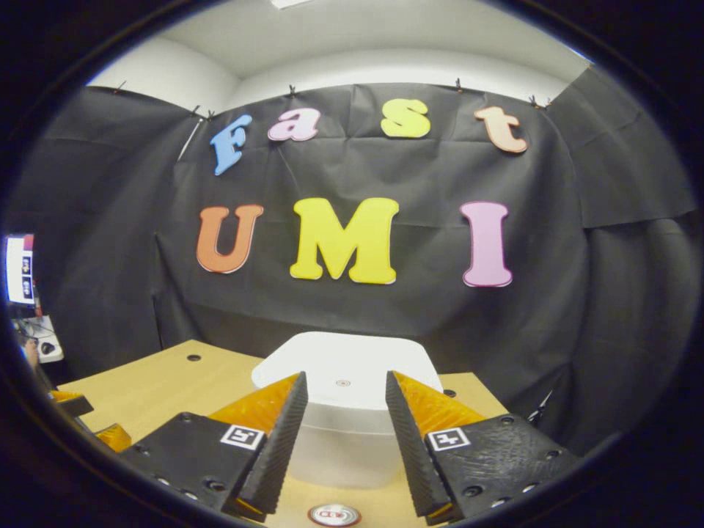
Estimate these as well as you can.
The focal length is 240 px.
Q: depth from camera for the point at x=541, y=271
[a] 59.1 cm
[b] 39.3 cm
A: a
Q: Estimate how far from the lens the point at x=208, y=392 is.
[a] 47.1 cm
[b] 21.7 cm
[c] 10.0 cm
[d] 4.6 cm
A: a
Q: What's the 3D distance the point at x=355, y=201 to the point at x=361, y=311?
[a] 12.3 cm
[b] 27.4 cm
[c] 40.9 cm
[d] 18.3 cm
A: c
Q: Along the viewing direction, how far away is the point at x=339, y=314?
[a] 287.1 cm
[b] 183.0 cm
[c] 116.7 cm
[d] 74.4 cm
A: d
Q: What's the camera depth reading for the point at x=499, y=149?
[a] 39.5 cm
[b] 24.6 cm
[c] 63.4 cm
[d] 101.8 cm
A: c
